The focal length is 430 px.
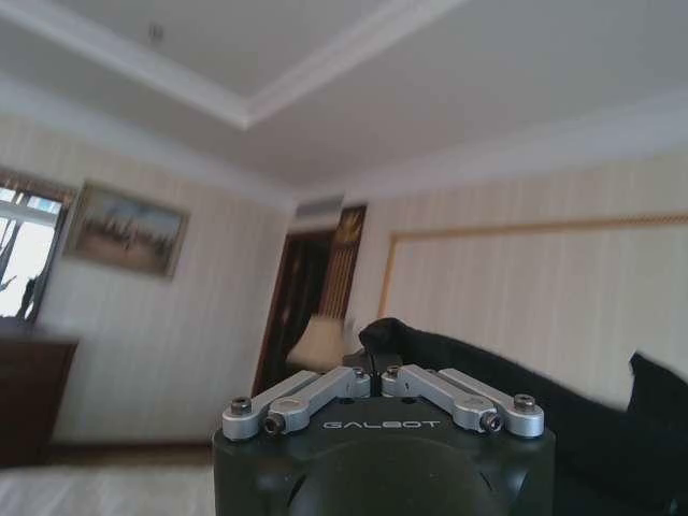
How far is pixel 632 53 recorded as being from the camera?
5.280 ft

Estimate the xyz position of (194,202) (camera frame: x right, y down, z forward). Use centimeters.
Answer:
(-129.4, -51.6, 360.6)

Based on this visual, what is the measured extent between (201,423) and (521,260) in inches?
115.43

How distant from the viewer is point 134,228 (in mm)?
3310

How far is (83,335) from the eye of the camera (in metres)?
3.099

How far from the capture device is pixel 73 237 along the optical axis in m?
3.057

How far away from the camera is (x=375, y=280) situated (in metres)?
2.973

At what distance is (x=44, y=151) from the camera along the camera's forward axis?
2957mm

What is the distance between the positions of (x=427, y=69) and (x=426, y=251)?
1.104 m

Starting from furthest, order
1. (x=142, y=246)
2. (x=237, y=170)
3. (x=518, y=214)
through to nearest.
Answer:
(x=237, y=170) → (x=142, y=246) → (x=518, y=214)

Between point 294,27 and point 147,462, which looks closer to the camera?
point 294,27

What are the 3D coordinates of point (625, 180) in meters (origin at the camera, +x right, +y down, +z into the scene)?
(1.235, -0.368, 1.864)

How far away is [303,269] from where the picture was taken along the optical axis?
400.6 centimetres

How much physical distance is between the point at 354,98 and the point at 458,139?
2.252 feet

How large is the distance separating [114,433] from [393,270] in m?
2.462

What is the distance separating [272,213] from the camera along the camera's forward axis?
13.374ft

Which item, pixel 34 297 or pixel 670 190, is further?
pixel 34 297

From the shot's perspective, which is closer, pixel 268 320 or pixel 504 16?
pixel 504 16

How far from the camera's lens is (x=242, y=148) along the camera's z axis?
331.3 cm

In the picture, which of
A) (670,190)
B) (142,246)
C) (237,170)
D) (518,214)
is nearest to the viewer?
(670,190)

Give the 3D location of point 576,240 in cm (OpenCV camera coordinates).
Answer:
(107.4, -10.7, 196.6)

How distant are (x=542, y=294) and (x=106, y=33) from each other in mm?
2658

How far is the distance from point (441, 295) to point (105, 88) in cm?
247.7
